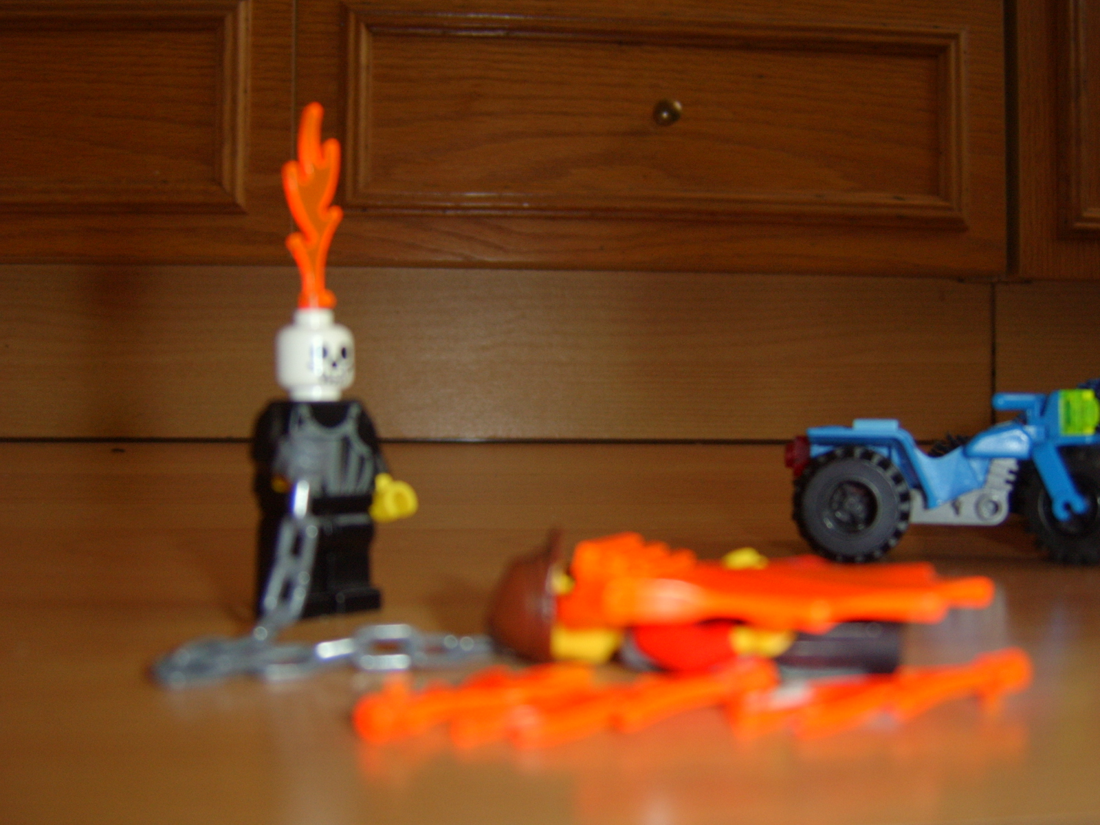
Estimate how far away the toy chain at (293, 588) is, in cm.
10.8
